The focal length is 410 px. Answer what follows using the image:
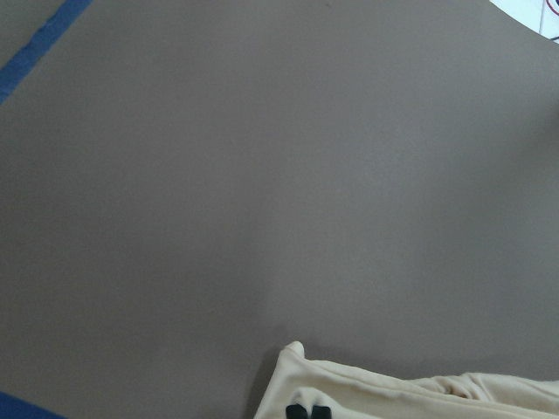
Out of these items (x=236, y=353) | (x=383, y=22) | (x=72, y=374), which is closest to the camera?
(x=72, y=374)

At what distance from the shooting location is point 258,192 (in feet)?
0.723

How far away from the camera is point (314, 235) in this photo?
224 mm

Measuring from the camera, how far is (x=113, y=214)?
0.626ft

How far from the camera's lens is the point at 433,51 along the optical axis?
307 mm

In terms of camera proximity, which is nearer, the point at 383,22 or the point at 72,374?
the point at 72,374

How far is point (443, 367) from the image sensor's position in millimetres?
225

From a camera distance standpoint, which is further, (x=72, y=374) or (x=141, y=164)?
(x=141, y=164)

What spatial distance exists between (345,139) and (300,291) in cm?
10.1

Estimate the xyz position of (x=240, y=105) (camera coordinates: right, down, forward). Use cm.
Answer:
(-2.3, -6.1, 23.3)

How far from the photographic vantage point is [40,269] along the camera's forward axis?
17.3cm

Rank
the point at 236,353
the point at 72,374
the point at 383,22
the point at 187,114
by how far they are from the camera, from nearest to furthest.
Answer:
the point at 72,374
the point at 236,353
the point at 187,114
the point at 383,22

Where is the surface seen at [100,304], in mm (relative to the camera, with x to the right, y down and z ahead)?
(-79, 40, 177)

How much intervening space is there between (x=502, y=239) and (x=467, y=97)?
11.0 cm

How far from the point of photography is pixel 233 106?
0.231 metres

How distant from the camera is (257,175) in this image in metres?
0.223

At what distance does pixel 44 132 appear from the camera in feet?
0.626

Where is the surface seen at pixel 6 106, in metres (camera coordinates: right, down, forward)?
(-0.127, -0.049, 0.188)

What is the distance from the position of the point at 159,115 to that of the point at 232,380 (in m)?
0.137

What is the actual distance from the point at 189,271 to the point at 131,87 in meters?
0.102

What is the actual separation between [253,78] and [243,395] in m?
0.173

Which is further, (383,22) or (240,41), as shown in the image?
(383,22)

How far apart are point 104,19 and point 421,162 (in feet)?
0.682
